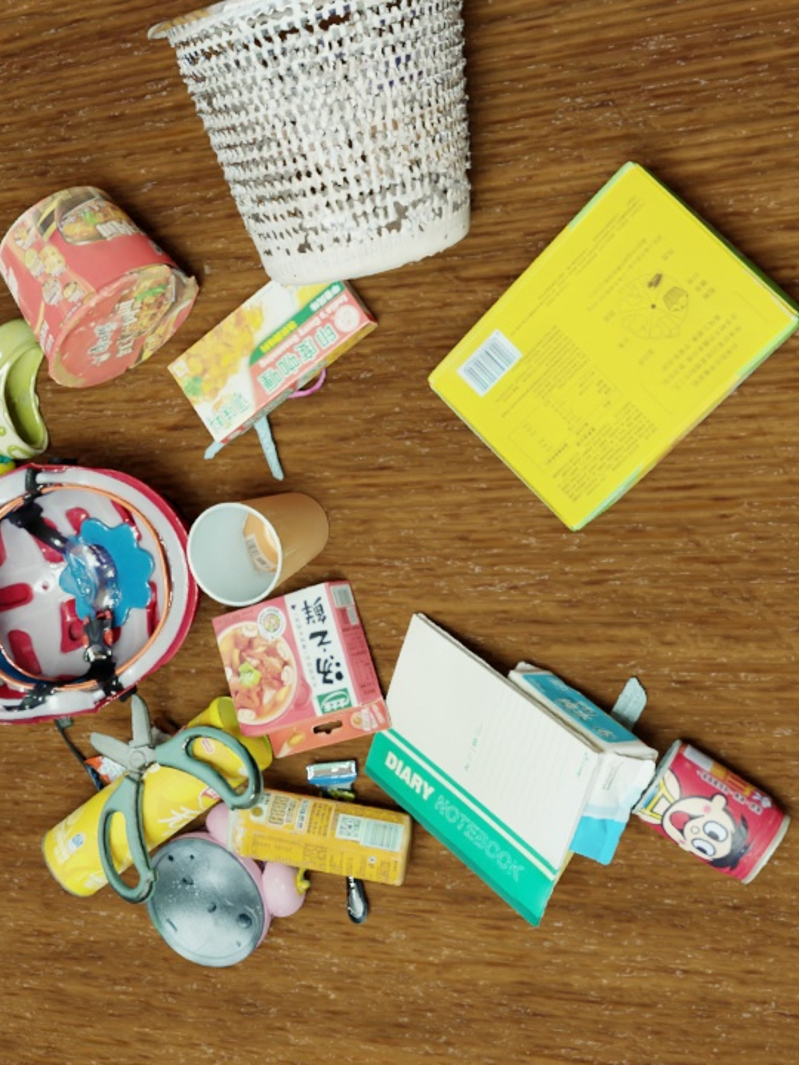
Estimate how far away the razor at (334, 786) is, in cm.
114.2
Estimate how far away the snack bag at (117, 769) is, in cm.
120.9
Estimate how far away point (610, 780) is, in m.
0.98
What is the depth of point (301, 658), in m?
1.08
